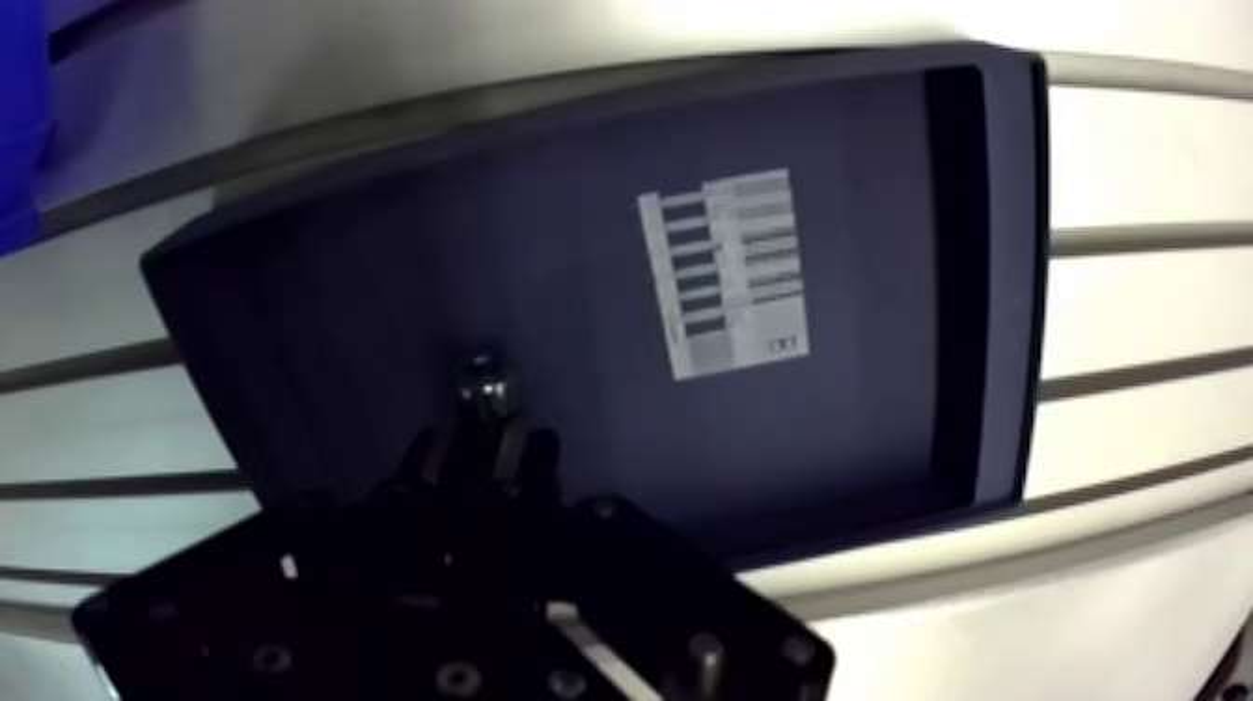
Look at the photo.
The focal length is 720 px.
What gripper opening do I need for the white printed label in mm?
About 36 millimetres.
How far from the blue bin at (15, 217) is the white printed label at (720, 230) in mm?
About 189 millimetres.
